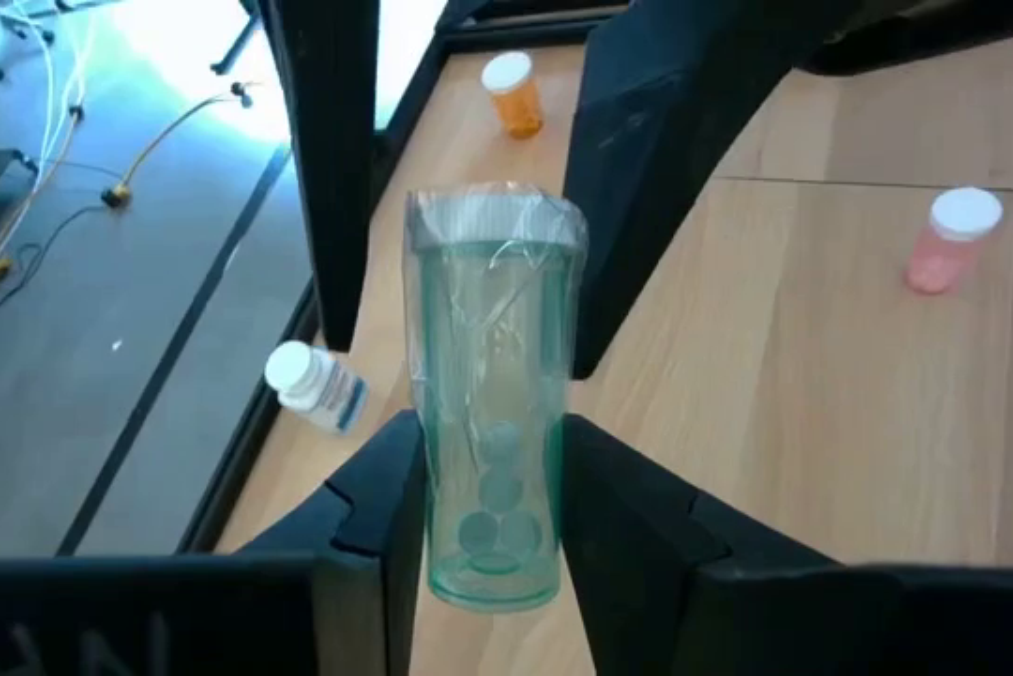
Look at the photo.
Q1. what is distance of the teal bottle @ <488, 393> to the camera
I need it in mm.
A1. 91 millimeters.

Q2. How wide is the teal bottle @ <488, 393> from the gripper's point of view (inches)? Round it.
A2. 1 inch.

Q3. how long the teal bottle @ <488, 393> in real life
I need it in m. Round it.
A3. 0.06 meters.

